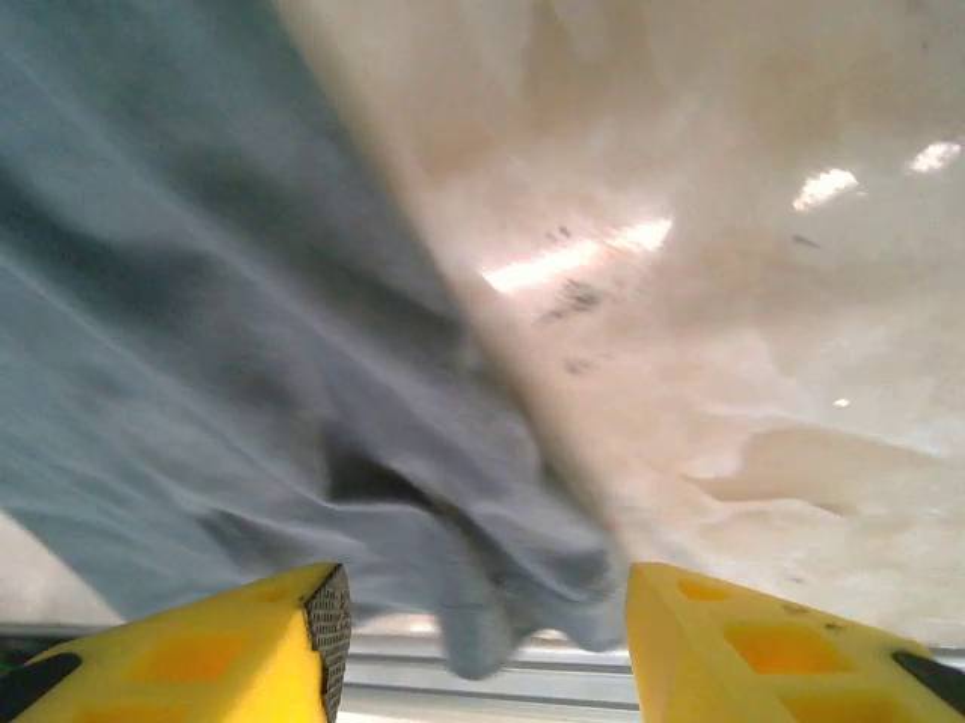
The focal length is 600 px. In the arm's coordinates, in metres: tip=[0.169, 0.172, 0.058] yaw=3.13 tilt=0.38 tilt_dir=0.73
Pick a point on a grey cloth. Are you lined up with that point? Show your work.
Grey cloth: pixel (243, 399)
Going straight down, the gripper lands at: (551, 378)
Gap right in the picture ~ -0.077 m
Gap up in the picture ~ -0.017 m
Picture right, in the arm's axes = (cos(yaw), sin(yaw)) = (cos(3.13), sin(3.13)) = (-1.000, 0.012)
Picture up, in the arm's axes = (-sin(yaw), cos(yaw)) = (-0.012, -1.000)
Move = gap right * picture right + gap up * picture up = -0.077 * (-1.000, 0.012) + (-0.017) * (-0.012, -1.000) = (0.077, 0.016) m
Target = tip + move = (0.169, 0.172) + (0.077, 0.016) = (0.246, 0.188) m
Length of the move = sqrt(0.077**2 + 0.016**2) = 0.079 m
Lined up (within 0.02 m)? 0.079 >= 0.02, so no
